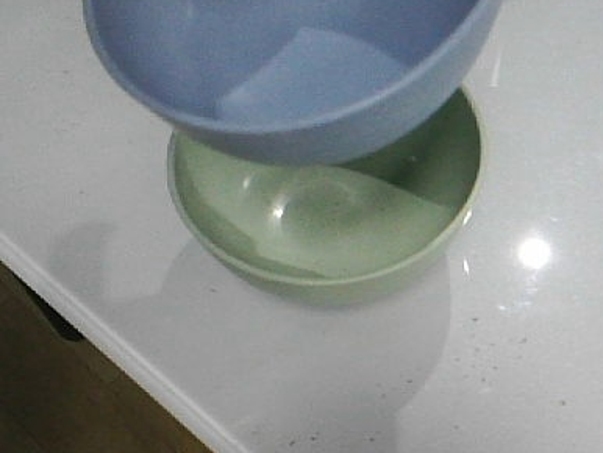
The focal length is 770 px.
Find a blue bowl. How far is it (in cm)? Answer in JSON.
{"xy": [278, 58], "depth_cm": 29.7}
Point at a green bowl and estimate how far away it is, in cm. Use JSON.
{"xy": [346, 233], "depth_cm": 35.8}
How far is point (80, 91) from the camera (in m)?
0.418
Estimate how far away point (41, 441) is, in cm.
113.1
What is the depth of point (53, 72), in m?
0.425
